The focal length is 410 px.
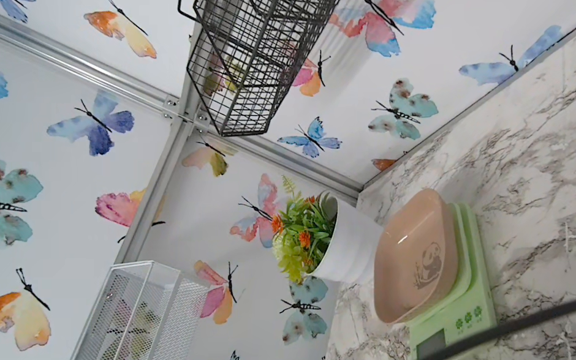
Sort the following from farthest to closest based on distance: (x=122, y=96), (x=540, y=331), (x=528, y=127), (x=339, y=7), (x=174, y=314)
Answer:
(x=122, y=96) > (x=174, y=314) > (x=339, y=7) > (x=528, y=127) > (x=540, y=331)

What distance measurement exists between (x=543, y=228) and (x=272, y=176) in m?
0.601

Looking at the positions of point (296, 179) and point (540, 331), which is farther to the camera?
point (296, 179)

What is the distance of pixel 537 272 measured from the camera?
36.7 centimetres

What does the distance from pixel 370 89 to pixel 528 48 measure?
24.1 centimetres

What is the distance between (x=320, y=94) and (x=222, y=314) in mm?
422

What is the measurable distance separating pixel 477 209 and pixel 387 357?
0.766ft

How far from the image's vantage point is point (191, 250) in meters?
0.810

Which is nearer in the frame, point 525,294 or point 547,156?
point 525,294

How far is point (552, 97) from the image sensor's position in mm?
436

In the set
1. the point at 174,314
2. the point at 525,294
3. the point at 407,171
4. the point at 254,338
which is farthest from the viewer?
the point at 254,338

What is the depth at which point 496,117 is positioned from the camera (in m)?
0.521

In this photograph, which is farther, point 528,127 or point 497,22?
point 497,22

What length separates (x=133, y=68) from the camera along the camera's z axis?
0.814 metres

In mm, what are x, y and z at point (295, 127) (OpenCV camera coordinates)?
(20, -95, 828)

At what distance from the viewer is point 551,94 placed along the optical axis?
1.447 ft

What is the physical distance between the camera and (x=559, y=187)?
379mm

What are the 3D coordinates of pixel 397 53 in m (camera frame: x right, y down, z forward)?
(0.163, -0.170, 0.596)

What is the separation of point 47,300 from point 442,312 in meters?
0.626

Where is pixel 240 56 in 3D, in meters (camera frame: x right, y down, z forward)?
(-0.068, -0.180, 0.685)

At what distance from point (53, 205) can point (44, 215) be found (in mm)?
20

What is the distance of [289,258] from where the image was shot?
24.85 inches

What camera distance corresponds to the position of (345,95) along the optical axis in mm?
705
